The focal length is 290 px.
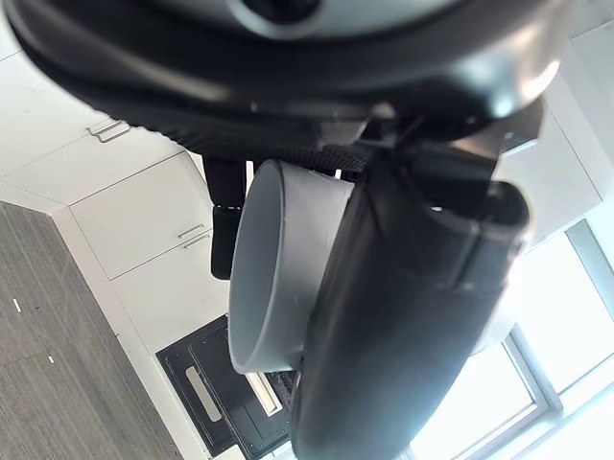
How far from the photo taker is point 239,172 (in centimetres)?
14.6

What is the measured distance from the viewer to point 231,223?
0.16 meters

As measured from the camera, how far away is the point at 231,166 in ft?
0.47

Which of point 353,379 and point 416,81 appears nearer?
point 416,81

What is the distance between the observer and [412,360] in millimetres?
64

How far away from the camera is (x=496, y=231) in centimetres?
5.1

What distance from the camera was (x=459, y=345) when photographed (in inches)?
2.42

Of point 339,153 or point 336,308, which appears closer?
point 336,308

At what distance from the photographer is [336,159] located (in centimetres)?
10.1

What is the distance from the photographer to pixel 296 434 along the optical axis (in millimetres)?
85

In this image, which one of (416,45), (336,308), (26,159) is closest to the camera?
(416,45)

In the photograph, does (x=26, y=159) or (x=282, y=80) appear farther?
(x=26, y=159)

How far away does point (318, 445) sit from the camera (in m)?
0.08

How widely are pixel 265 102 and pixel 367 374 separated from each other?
60mm

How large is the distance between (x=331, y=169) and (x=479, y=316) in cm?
7.7

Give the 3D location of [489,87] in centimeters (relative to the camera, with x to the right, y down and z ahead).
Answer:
(2.7, -2.5, 4.7)

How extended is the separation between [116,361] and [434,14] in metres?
1.65

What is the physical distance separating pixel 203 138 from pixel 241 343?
89 mm

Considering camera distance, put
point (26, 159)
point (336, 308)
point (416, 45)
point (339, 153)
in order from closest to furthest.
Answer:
point (416, 45)
point (336, 308)
point (339, 153)
point (26, 159)

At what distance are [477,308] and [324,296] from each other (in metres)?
0.03

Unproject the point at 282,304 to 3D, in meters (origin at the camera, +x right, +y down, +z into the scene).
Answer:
(-0.011, 0.018, 0.082)

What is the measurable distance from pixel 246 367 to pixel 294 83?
85 millimetres

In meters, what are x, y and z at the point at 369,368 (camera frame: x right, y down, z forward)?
(0.011, 0.029, 0.066)
